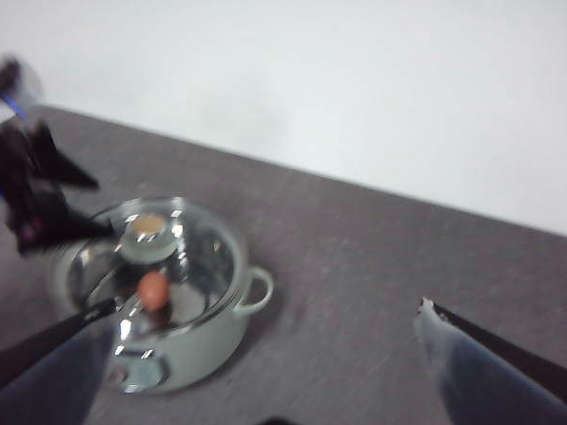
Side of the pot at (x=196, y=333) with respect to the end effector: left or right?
left

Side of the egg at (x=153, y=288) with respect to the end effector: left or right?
left

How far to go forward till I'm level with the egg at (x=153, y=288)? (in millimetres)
359

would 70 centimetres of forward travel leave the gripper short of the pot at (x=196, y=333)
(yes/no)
No.

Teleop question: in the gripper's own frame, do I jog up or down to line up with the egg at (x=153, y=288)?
down

